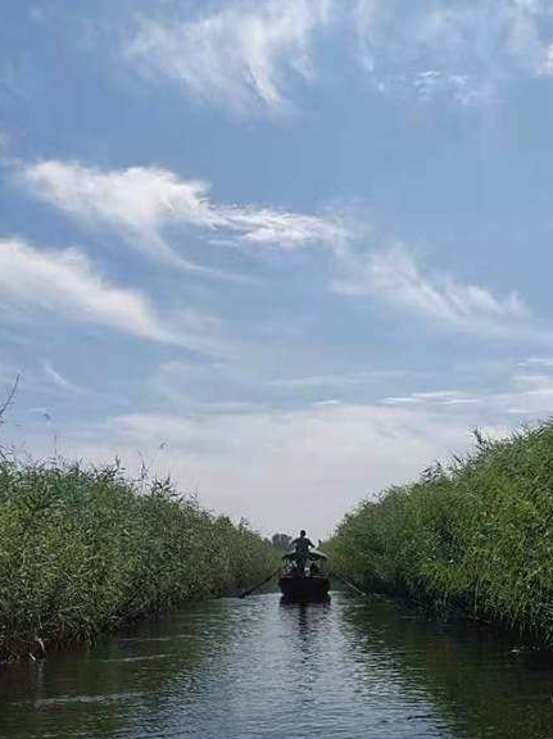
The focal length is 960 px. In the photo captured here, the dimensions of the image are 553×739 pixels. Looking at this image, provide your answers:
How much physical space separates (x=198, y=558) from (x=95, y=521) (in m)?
14.4

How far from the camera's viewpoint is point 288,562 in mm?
44031

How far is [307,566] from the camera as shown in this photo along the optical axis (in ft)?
143

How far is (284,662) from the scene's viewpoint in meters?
18.9

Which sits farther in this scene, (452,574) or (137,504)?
(137,504)

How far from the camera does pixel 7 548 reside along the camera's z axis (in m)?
16.8

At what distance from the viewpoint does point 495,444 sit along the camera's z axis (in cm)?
2554

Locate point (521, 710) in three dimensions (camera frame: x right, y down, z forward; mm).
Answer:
(3327, 4633, 13059)

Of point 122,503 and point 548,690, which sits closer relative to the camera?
point 548,690

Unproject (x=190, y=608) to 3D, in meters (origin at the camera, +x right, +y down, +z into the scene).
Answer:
(-3.15, 8.81, 35.46)

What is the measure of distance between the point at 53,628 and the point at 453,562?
37.2 feet

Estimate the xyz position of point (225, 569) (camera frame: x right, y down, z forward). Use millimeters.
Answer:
(-2437, 9529, 45924)

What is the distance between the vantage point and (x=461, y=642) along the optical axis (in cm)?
2171

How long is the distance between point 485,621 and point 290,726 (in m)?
13.6

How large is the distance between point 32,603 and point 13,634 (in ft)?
2.05

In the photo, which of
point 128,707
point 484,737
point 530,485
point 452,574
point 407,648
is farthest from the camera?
point 452,574

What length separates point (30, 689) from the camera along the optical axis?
15117 mm

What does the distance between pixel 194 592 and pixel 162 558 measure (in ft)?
27.6

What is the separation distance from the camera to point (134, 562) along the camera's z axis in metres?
25.0

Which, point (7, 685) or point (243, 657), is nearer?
point (7, 685)

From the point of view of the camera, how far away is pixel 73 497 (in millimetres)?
23387

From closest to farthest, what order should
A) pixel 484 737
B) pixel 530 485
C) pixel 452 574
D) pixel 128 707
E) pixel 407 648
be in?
pixel 484 737 < pixel 128 707 < pixel 530 485 < pixel 407 648 < pixel 452 574

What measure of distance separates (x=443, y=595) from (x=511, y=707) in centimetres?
1631
